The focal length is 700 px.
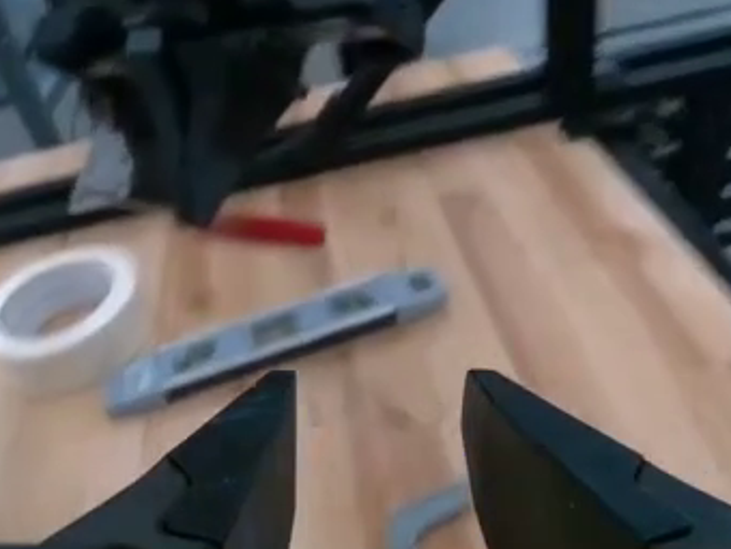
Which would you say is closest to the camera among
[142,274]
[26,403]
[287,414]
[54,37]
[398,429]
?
[287,414]

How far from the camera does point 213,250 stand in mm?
550

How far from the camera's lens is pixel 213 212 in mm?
303

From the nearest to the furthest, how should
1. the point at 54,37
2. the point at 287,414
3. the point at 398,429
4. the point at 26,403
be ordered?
the point at 287,414, the point at 54,37, the point at 398,429, the point at 26,403

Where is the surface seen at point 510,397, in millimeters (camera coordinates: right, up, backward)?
(19, -16, -94)

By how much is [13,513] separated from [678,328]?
0.394 metres

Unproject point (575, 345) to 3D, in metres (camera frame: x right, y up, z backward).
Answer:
(0.122, -0.042, -0.415)

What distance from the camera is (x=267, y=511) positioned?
2.93 inches

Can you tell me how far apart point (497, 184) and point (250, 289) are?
214 mm

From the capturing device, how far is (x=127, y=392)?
42.1 centimetres

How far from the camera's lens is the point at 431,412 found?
15.46 inches

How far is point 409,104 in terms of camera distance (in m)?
0.652

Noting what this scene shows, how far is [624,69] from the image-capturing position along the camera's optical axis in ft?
2.069

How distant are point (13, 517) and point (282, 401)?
0.361 meters

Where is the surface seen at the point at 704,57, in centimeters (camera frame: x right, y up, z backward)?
(29.6, 19.1, -62.6)

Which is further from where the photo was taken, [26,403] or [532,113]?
[532,113]

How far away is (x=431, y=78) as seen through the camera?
0.713m

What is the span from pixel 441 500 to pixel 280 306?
0.176m

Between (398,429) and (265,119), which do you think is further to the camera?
(398,429)

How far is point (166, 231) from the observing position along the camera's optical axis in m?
0.584

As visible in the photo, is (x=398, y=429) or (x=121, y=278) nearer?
(x=398, y=429)

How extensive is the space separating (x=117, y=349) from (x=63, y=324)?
0.075 metres

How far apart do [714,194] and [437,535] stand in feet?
1.633
